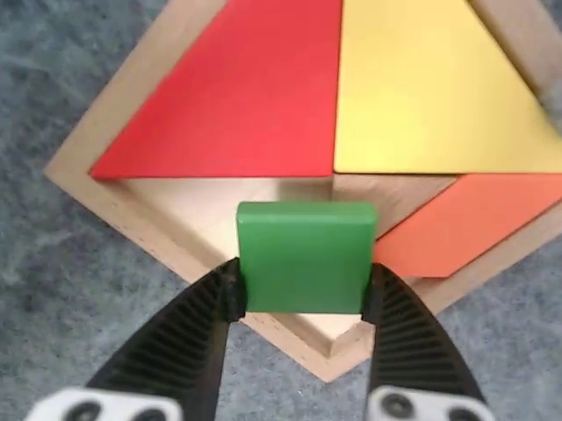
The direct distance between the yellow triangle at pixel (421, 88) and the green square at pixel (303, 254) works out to 2 inches.
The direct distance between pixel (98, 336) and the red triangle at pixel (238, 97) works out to 4 inches.
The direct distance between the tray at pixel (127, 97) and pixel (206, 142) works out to 1 inch.
